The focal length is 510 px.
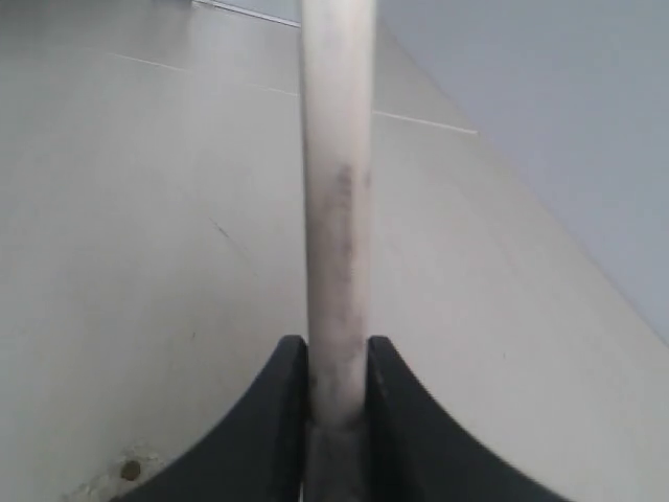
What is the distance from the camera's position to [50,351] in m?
0.263

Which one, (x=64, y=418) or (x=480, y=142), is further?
(x=480, y=142)

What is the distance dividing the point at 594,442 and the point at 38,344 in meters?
0.310

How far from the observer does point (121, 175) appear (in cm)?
42.0

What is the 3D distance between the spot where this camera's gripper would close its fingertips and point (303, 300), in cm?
22.6

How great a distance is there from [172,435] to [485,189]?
0.438 meters

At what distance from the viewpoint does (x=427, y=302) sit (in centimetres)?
37.5

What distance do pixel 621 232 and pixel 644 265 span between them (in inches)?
1.59

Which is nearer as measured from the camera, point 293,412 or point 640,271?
point 293,412

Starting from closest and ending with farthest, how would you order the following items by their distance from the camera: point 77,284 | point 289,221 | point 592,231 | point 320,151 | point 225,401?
point 320,151, point 225,401, point 77,284, point 289,221, point 592,231

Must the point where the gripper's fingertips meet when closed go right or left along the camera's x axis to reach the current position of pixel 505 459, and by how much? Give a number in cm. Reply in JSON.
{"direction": "right", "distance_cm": 9.0}

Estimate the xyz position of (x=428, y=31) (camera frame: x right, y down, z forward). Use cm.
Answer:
(18.7, -39.1, 101.6)

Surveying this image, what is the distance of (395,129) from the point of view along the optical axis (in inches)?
26.52

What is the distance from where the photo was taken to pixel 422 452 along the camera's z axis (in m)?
0.073

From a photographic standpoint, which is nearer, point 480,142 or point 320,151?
point 320,151

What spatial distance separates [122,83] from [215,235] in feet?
0.969

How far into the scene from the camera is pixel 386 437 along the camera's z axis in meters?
0.083

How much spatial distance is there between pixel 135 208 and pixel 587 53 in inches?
18.85

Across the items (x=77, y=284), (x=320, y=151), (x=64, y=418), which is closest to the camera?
(x=320, y=151)

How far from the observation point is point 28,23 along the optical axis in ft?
2.172

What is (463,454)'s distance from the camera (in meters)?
0.072

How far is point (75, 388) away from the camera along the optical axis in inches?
9.80

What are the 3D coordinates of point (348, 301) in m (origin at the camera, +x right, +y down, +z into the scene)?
(0.003, 0.012, 0.084)

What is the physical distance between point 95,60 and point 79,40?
0.072 meters

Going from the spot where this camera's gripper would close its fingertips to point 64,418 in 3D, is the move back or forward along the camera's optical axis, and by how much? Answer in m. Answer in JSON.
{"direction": "forward", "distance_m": 0.115}

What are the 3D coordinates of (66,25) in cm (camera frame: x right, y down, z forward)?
(-35.3, -27.3, 69.0)

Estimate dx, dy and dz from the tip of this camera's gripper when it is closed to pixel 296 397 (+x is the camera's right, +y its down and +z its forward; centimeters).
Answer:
(-0.8, -0.4, -2.8)
